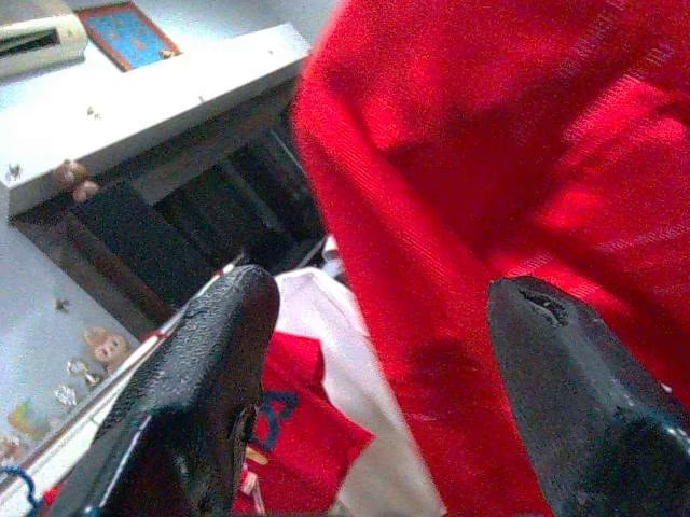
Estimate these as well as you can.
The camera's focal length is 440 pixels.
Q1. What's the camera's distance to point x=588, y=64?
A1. 0.103 m

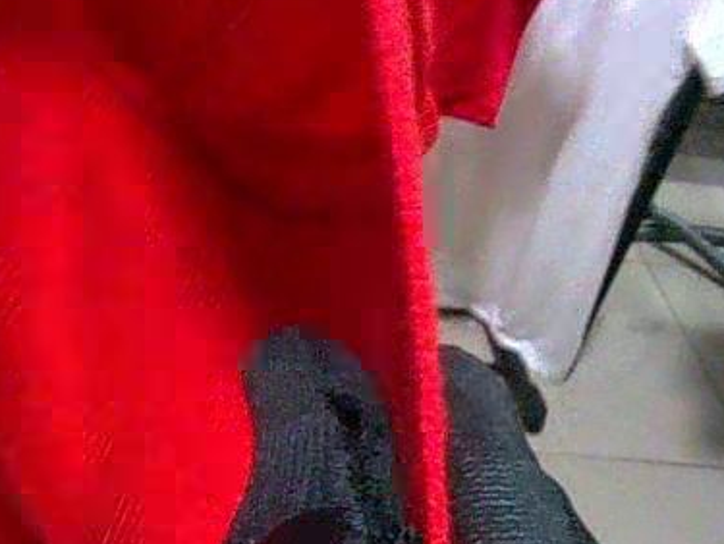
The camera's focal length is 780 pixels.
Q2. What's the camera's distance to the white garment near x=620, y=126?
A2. 0.965 m

